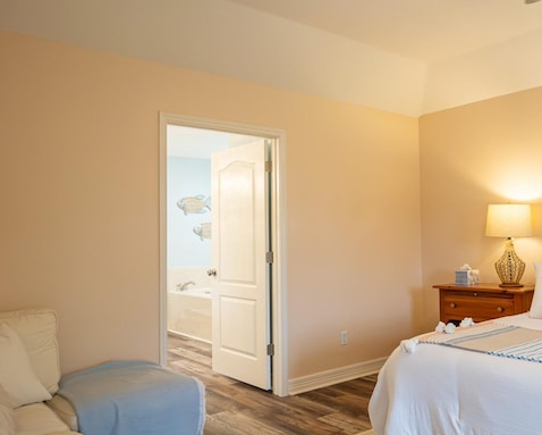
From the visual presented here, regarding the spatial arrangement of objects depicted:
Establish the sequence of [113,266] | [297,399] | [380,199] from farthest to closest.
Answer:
1. [380,199]
2. [297,399]
3. [113,266]

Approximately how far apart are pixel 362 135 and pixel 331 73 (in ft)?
2.30

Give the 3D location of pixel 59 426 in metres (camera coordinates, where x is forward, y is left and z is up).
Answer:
(2.37, 0.94, -0.93)

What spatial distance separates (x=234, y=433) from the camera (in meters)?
3.42

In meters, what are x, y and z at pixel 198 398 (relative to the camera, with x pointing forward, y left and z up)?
(2.93, 0.40, -0.99)

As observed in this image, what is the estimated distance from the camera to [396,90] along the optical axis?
487 cm

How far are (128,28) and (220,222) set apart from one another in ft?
6.73

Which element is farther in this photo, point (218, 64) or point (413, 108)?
point (413, 108)

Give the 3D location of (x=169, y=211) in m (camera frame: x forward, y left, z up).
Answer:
(8.21, 1.56, 0.09)

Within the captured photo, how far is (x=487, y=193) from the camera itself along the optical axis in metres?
4.70

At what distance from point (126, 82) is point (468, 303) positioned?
3.11m

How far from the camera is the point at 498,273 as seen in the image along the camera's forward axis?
14.2 ft

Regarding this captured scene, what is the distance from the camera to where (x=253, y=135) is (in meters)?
4.13

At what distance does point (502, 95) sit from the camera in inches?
180

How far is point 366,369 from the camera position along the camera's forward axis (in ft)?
15.6

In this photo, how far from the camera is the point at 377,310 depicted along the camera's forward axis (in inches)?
192

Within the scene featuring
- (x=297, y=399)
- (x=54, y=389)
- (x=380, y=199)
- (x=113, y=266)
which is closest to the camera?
(x=54, y=389)

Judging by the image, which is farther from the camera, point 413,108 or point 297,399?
point 413,108

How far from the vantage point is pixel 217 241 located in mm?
4933

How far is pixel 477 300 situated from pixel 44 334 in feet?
10.4

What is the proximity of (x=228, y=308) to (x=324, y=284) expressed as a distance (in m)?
0.90

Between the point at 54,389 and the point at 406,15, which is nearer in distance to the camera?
the point at 54,389

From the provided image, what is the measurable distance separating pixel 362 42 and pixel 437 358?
8.81 feet
